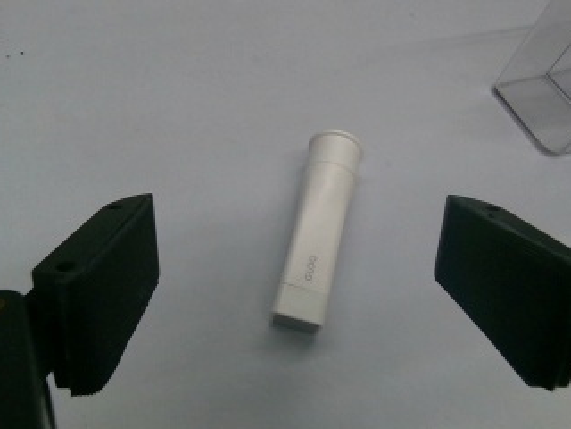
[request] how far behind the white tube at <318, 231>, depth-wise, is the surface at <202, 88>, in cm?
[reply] 6.2 cm.
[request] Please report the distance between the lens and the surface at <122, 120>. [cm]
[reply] 20.1 cm.
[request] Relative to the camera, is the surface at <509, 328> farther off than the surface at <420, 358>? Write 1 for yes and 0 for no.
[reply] 0
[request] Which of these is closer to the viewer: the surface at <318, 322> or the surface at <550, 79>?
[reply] The surface at <318, 322>.
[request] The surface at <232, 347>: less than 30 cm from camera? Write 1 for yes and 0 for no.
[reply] 1
